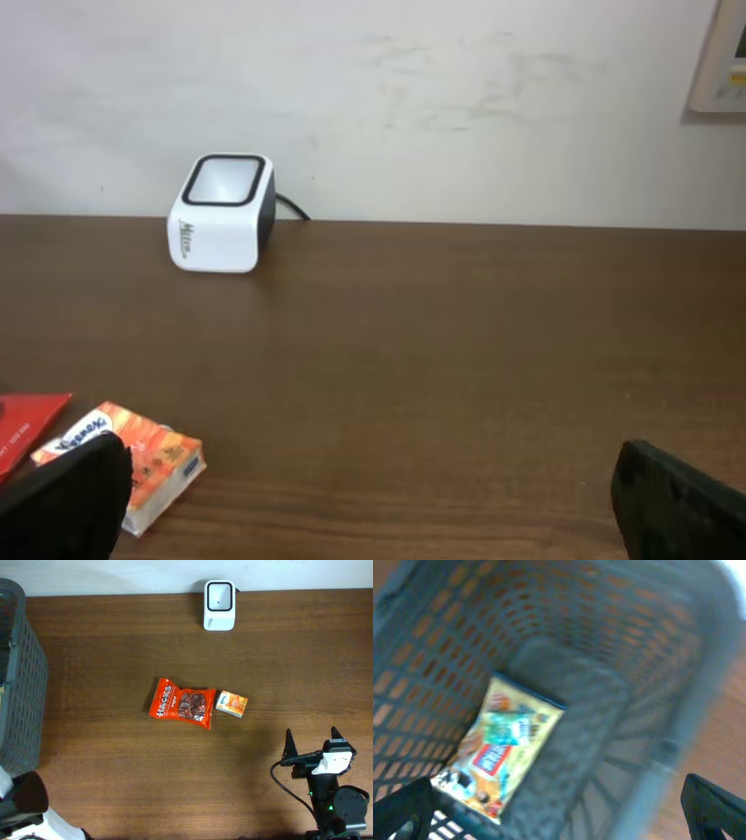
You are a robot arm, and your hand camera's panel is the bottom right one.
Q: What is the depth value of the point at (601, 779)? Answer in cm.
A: about 32.0cm
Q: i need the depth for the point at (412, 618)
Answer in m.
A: about 0.261m
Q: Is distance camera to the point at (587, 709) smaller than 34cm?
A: no
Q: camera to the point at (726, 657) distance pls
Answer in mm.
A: about 184mm
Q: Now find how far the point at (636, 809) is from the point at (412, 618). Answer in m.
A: about 0.276m
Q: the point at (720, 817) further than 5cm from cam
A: yes
